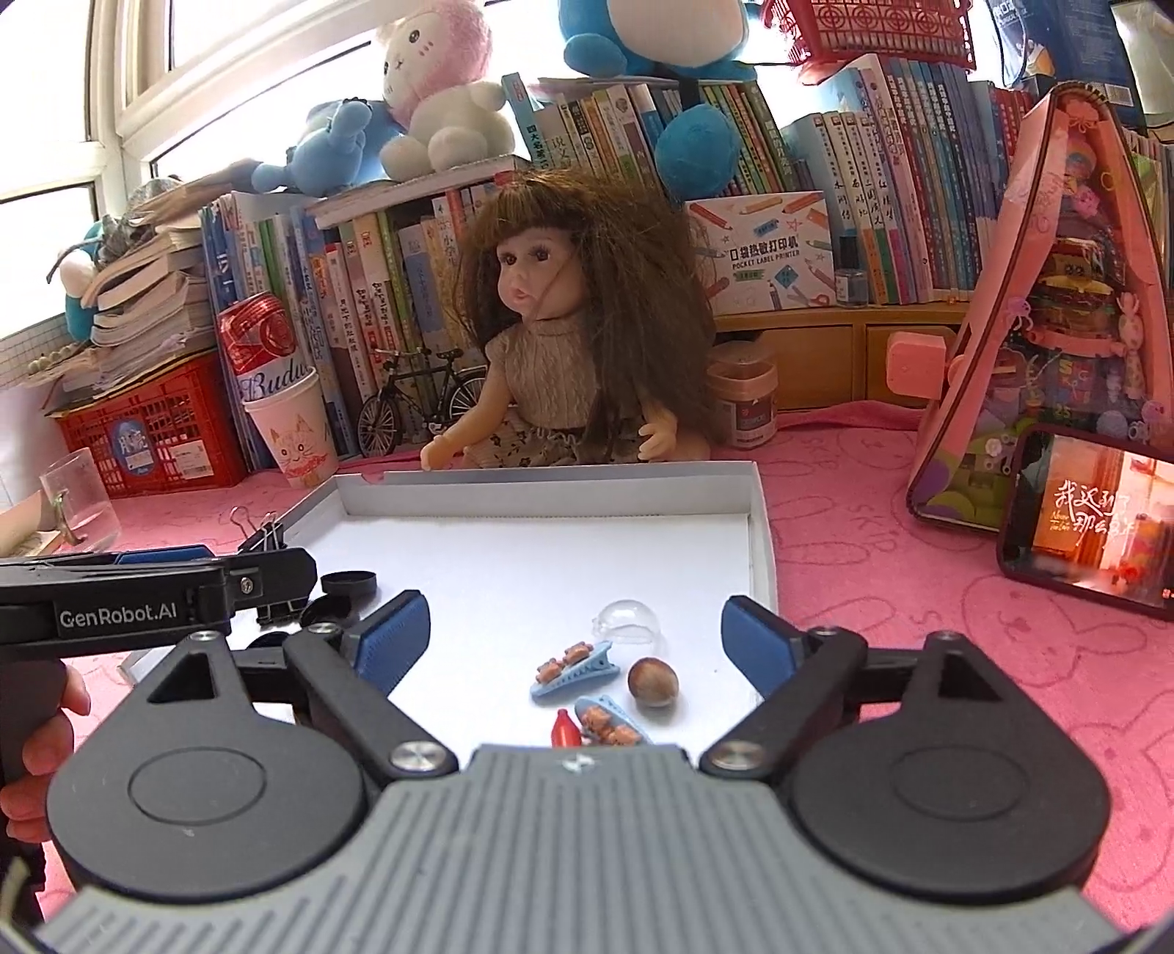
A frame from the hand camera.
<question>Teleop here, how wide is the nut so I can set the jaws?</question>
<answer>Around 2.0 cm.</answer>
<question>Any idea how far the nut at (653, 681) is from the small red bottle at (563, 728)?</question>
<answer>Around 3.9 cm.</answer>
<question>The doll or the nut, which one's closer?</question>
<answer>The nut.</answer>
